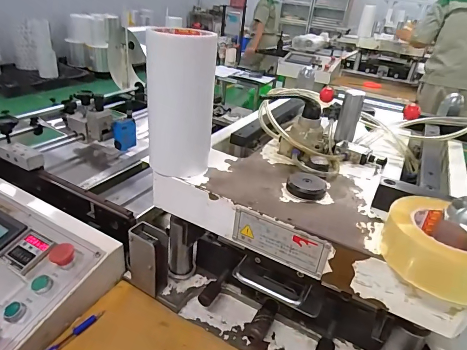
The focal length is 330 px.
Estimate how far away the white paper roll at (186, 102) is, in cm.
50.5
